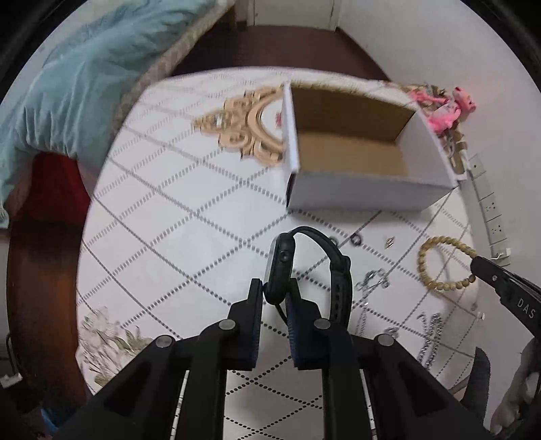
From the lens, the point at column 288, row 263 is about 0.12 m away.
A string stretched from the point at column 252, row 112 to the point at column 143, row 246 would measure 0.23 m.
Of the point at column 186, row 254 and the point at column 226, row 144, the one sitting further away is the point at column 226, row 144.
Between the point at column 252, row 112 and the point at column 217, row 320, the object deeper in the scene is the point at column 252, row 112.
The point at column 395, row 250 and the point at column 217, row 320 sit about 0.21 m from each other.
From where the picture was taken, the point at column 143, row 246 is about 0.20 m away.
